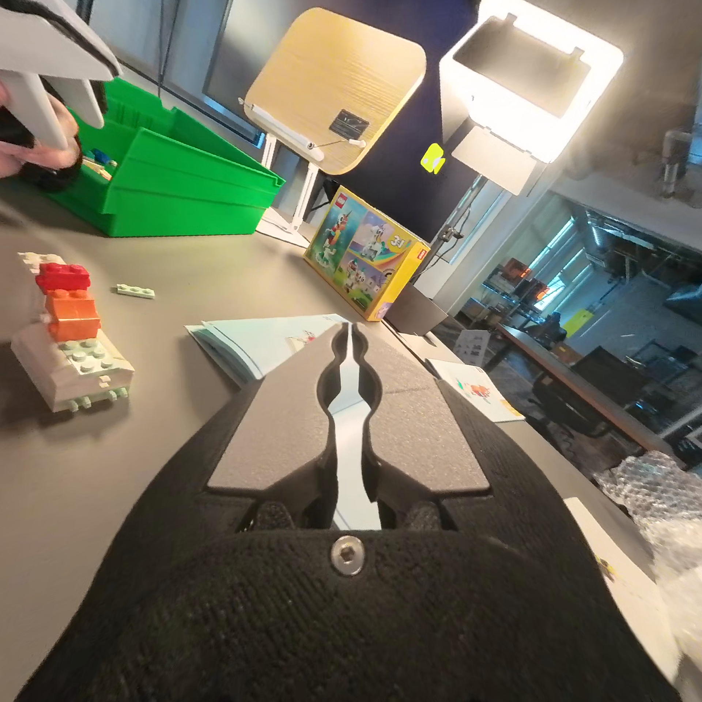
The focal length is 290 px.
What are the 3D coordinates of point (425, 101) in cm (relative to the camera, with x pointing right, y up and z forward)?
(39.5, 133.5, 157.3)

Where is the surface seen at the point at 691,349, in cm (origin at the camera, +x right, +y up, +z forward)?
(498.8, 1.9, 431.3)

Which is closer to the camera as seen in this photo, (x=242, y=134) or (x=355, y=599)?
(x=355, y=599)

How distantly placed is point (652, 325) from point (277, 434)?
6.576 metres

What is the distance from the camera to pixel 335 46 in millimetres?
538

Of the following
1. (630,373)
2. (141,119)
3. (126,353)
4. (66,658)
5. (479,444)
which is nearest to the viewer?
(66,658)

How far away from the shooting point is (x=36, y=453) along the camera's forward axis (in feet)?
0.408

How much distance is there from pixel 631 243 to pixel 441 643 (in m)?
6.698

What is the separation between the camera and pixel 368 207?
46.7cm

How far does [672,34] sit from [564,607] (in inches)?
169.82

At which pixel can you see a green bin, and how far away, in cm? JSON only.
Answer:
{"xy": [182, 182], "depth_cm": 30.0}

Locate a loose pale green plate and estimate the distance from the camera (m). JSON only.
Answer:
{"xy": [135, 290], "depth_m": 0.232}

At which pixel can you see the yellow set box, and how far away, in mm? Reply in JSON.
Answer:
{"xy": [364, 262], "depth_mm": 472}

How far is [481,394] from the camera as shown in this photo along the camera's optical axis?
1.583 ft

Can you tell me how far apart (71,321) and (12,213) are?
0.184m

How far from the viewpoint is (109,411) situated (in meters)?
0.154

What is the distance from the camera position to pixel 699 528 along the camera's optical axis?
329 mm

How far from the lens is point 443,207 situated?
84.15 inches

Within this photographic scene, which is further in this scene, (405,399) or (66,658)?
(405,399)

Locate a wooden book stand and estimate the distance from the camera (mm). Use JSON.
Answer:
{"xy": [334, 87], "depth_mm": 527}

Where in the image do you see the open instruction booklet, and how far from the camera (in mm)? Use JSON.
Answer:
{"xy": [251, 342], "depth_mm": 225}

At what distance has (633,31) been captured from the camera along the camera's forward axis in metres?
2.497
